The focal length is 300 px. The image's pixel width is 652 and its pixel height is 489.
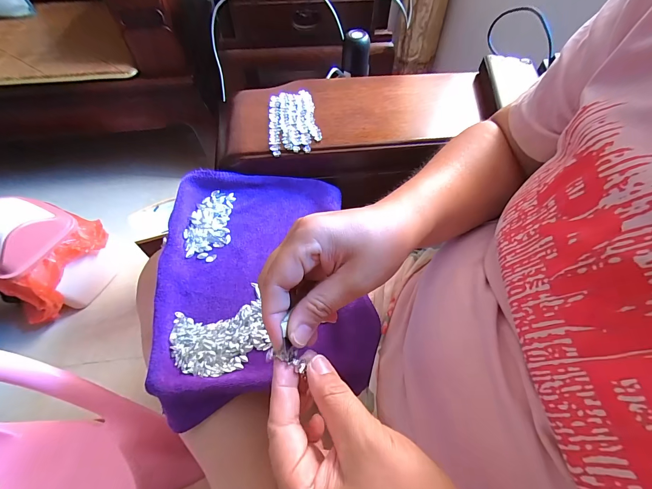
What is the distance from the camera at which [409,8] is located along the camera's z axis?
1157 millimetres

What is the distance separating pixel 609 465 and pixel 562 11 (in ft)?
5.782

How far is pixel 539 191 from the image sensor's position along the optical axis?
0.195 meters

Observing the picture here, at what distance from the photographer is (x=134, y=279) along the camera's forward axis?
3.194 feet

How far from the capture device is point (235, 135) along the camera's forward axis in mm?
379

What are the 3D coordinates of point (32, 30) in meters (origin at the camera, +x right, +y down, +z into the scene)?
(-0.937, -0.684, 0.959)

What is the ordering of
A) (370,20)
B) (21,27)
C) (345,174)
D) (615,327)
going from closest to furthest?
1. (615,327)
2. (345,174)
3. (370,20)
4. (21,27)

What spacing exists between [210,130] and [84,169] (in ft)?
1.593

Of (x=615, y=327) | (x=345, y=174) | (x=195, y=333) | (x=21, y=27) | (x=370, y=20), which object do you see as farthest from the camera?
(x=21, y=27)

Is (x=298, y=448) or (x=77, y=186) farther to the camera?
(x=77, y=186)

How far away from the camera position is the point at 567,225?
0.537ft

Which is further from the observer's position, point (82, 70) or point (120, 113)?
point (120, 113)

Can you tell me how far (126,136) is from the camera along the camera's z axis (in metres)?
1.055

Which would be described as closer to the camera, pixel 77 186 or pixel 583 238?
pixel 583 238

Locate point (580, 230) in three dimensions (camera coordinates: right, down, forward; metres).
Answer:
(0.132, -0.007, 0.157)

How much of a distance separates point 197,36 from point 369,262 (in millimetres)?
1254

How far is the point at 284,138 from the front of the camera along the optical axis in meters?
0.371

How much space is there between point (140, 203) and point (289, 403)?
1.250 m

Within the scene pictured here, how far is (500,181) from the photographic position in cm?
27.5

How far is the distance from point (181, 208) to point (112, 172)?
1066mm

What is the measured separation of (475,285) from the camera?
239mm

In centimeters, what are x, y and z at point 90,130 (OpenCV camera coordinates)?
(-78.8, -38.3, 100.7)

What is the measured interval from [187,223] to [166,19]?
0.821m
